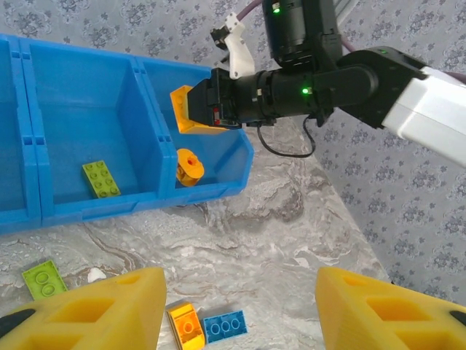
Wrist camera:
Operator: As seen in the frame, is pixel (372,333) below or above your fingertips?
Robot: Below
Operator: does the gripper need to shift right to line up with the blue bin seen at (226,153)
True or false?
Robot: False
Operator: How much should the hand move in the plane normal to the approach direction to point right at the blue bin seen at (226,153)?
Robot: Left 1 inch, then down 5 inches
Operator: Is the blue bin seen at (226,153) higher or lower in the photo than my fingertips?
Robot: Higher
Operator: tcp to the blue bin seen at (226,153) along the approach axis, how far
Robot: 17 inches
